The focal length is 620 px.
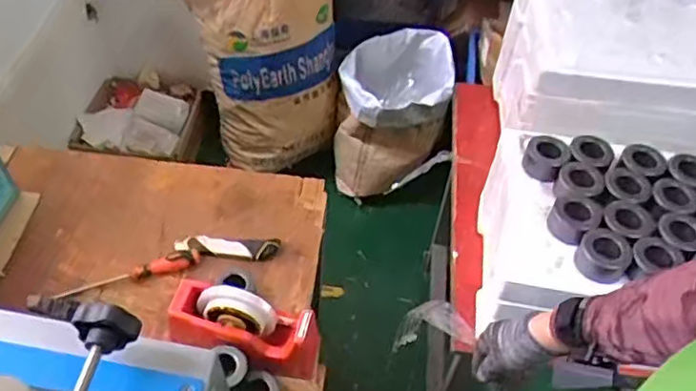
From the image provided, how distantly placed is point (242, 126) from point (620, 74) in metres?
1.091

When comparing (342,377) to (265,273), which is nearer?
(265,273)

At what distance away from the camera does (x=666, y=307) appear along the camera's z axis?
0.507 meters

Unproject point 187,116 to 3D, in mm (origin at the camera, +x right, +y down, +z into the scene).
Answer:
(-468, -229, 1817)

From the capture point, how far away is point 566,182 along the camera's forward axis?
31.65 inches

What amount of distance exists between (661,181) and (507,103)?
14.47 inches

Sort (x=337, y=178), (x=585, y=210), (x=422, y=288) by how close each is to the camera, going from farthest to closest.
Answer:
(x=337, y=178)
(x=422, y=288)
(x=585, y=210)

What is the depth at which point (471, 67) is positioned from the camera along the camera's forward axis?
6.493 feet

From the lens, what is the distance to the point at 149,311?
91.3 cm

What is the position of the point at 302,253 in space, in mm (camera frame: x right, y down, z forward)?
(-74, 95, 1024)

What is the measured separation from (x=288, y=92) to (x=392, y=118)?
295 mm

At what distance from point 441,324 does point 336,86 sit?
40.01 inches

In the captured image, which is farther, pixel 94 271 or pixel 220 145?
pixel 220 145

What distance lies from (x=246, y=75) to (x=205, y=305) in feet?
2.976

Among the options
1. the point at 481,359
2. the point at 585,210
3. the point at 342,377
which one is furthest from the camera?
the point at 342,377

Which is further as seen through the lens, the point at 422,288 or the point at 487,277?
the point at 422,288

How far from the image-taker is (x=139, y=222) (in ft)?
3.327

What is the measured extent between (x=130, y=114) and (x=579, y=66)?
1.306 meters

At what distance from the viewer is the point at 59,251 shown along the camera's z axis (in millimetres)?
1005

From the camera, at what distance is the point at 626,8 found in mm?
1052

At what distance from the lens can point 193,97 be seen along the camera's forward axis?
71.47 inches

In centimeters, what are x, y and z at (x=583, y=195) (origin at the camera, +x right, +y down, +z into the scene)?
(30.7, -0.1, 81.4)

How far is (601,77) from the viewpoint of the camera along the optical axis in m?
0.935
